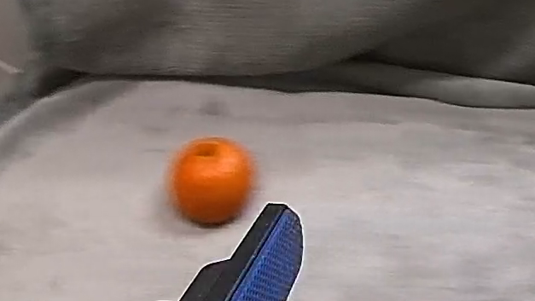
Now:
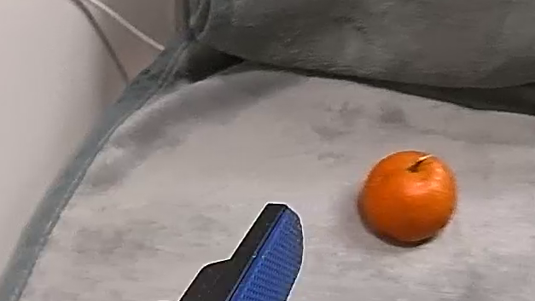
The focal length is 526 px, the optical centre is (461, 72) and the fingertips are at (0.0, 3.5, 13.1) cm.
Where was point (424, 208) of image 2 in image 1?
[216, 189]
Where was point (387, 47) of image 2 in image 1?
[203, 44]
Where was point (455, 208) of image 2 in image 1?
[255, 187]
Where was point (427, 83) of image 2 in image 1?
[245, 73]
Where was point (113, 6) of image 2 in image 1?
out of view
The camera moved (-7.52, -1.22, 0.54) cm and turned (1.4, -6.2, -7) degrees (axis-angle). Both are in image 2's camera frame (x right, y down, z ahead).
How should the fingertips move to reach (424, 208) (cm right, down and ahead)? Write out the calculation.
Same point in image 1: (216, 189)
Lens distortion: too large to triangulate
Depth by eye ≈ 21.1 cm
Right of the camera = (x − centre x) × depth ÷ focal length = (424 − 461) × 21.1 ÷ 526 = -1.5 cm
Down from the camera = (y − centre y) × depth ÷ focal length = (208 − 72) × 21.1 ÷ 526 = 5.5 cm
Offset = (right, down, depth) − fingertips = (-1.5, 5.5, 21.1) − (0.0, 3.5, 13.1) = (-1.5, 2.0, 8.0) cm
Between the fingers? no
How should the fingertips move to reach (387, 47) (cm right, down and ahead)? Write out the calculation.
Same point in image 1: (203, 44)
Lens distortion: too large to triangulate
Depth by eye ≈ 28.5 cm
Right of the camera = (x − centre x) × depth ÷ focal length = (387 − 461) × 28.5 ÷ 526 = -4.0 cm
Down from the camera = (y − centre y) × depth ÷ focal length = (47 − 72) × 28.5 ÷ 526 = -1.4 cm
Offset = (right, down, depth) − fingertips = (-4.0, -1.4, 28.5) − (0.0, 3.5, 13.1) = (-4.0, -4.9, 15.4) cm
Between the fingers? no
